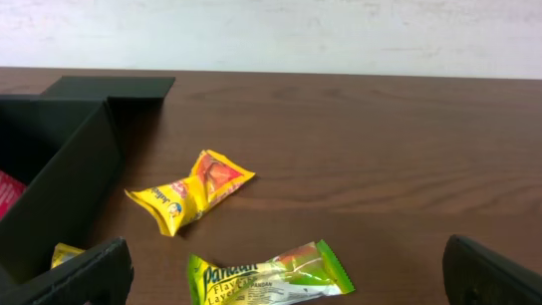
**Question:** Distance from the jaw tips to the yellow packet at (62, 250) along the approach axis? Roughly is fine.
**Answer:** Approx. 119 millimetres.

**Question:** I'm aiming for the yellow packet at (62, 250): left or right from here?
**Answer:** Should be left.

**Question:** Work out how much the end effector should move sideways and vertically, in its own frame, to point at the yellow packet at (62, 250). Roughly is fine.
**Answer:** Go 172 millimetres left and 109 millimetres down.

